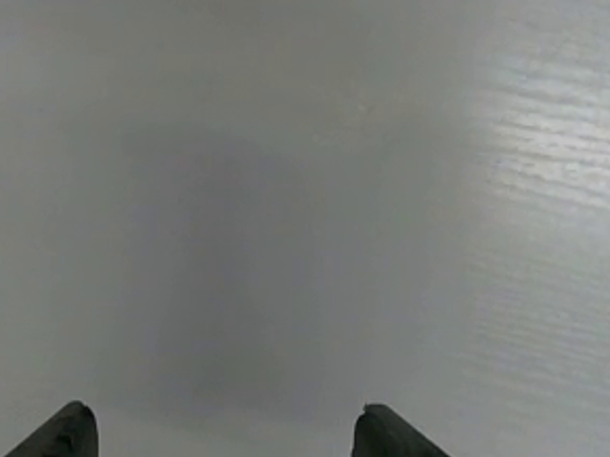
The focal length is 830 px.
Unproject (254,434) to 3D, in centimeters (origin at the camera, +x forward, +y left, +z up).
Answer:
(26.1, 1.6, -6.7)

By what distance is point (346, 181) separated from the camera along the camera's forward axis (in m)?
0.244

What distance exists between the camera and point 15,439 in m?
0.273

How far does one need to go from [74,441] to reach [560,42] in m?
0.173

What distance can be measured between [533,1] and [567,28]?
0.038ft

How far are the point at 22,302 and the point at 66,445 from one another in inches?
6.38

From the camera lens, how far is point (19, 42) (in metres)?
0.250

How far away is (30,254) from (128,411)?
61mm

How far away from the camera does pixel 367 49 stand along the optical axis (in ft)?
0.781

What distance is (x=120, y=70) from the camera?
0.813 feet

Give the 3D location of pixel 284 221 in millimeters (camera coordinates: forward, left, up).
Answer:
(249, 7, 2)

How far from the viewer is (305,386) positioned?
256mm

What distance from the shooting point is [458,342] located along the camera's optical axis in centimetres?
24.8

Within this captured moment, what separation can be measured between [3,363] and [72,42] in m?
0.108

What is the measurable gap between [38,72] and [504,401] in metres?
0.173

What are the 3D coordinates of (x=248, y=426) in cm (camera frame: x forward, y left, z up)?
(26.1, 1.8, -6.4)

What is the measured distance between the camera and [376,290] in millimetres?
249

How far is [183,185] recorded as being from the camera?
0.823 feet
